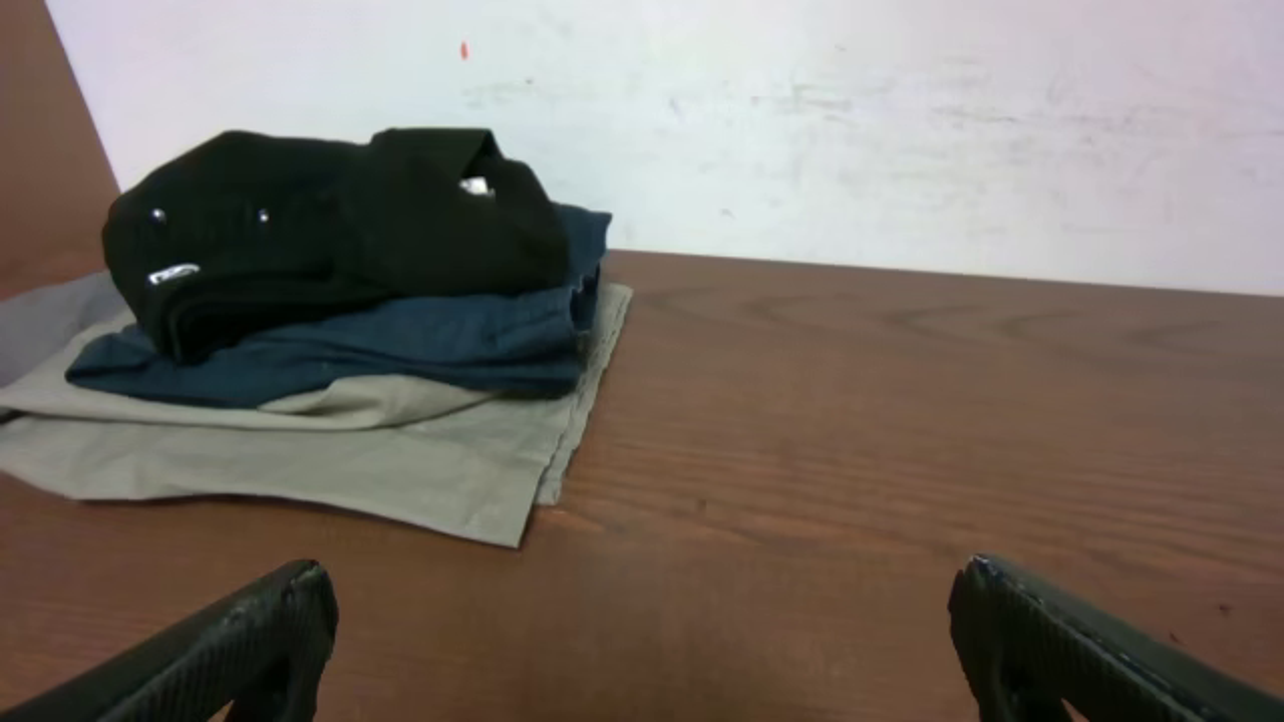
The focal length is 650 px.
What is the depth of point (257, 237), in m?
0.339
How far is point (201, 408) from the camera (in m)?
0.325
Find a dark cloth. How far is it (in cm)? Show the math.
Position in the image: (277, 231)
Edges: (109, 267), (536, 180)
Size in pixels = sqrt((536 - 109)^2 + (267 - 180)^2) = 436 px
True size: about 23.9 cm
Depth = focal length * true size / size in pixels = 650 * 23.9 / 436 = 35.6 cm
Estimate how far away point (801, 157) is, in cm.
55.3
